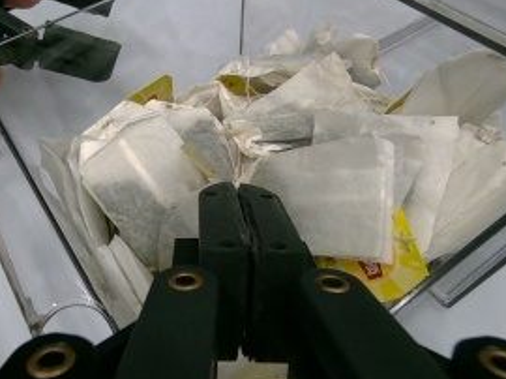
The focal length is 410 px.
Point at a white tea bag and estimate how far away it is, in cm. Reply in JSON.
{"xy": [330, 179], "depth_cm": 13.0}
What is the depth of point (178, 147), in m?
0.155
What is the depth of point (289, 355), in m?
0.081
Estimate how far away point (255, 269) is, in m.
0.082
